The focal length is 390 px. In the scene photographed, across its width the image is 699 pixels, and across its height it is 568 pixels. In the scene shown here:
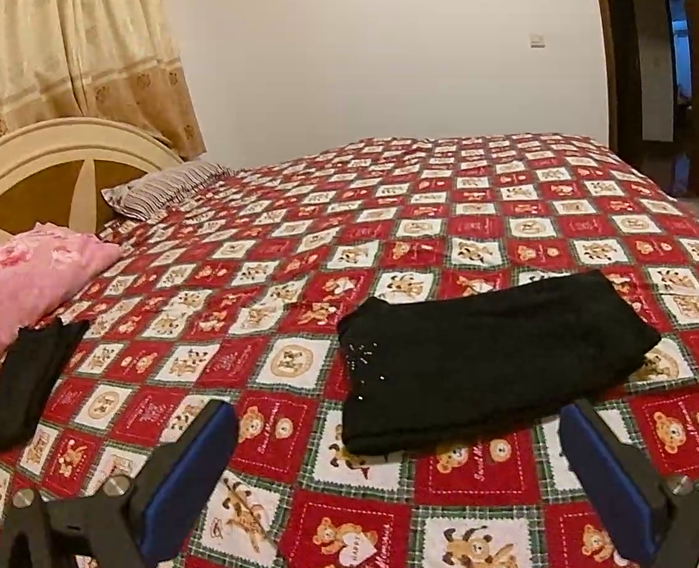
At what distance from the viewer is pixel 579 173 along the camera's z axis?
2.533ft

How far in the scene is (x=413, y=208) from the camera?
2.526ft

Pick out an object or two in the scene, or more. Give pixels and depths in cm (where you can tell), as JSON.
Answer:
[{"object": "red teddy-bear bedspread", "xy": [471, 551], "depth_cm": 20.9}, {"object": "pink pillow", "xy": [23, 292]}, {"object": "striped pillow", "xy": [168, 187], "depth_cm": 151.2}, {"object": "black pants", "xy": [490, 361], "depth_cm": 32.5}]

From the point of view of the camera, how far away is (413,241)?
2.050 ft

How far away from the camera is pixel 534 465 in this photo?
0.835 ft

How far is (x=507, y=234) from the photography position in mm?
591

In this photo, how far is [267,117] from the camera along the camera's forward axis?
2.317 meters

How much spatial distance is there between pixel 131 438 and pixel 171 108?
2.007m

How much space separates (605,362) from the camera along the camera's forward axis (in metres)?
0.284

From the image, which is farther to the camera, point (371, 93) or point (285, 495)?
point (371, 93)

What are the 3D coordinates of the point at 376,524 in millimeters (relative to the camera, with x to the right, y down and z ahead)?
(16, 178, 247)

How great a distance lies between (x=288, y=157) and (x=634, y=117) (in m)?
3.474

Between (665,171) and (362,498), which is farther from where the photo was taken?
(665,171)

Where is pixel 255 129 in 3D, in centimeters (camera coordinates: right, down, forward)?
(-63.8, -100.9, 236.6)

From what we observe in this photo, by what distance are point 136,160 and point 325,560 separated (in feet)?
6.271

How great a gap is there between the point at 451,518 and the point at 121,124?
1.991 metres

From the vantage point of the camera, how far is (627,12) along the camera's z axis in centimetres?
242.6

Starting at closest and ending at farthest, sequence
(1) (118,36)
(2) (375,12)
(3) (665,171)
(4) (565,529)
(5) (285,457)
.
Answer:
1. (4) (565,529)
2. (5) (285,457)
3. (1) (118,36)
4. (2) (375,12)
5. (3) (665,171)
